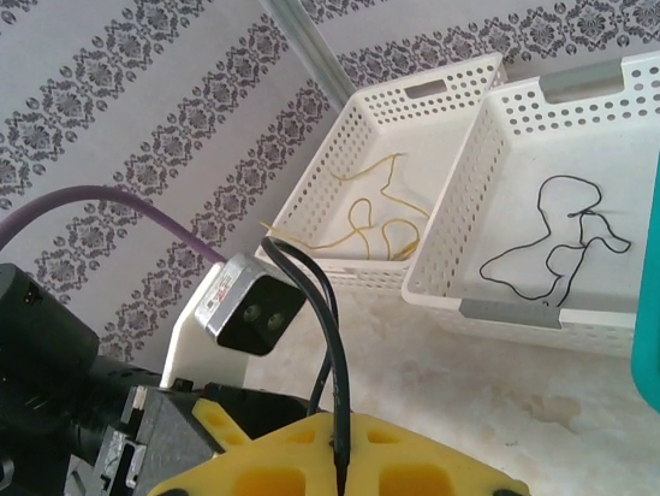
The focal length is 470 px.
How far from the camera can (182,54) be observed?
2.353 feet

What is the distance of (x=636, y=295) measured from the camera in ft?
1.279

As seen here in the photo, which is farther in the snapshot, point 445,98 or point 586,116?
point 445,98

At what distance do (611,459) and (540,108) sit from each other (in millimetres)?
374

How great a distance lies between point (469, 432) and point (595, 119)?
362 mm

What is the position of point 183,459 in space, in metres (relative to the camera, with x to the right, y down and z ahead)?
(-0.049, 0.071, 0.158)

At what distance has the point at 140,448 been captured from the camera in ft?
0.577

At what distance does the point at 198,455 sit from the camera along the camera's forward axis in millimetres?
154

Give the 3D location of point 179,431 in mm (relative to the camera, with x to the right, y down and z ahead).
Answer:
(-52, 64, 163)

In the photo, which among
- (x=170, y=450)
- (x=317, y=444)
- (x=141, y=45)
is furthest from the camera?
(x=141, y=45)

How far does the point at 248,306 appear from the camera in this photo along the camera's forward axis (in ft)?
0.730

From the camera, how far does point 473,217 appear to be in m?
0.526

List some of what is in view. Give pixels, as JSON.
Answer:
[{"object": "black cable", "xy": [566, 246]}, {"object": "yellow cable", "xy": [366, 205]}]

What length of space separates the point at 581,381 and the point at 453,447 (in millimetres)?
120

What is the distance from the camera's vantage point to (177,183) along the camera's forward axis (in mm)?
742

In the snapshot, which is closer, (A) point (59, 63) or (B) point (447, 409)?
(B) point (447, 409)

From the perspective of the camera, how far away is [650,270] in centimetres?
29.4

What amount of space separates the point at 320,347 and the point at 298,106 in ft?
1.566
